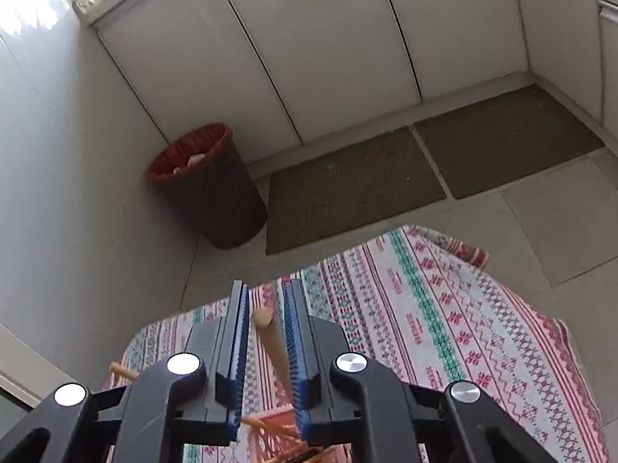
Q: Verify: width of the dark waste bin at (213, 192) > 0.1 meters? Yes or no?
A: Yes.
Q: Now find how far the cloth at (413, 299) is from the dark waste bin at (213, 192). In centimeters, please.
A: 66.0 centimeters.
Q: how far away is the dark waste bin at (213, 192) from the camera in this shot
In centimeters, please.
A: 96.6 centimeters.
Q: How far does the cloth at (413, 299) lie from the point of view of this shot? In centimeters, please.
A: 40.2 centimeters.
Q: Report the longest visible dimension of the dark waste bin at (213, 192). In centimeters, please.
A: 37.4 centimeters.
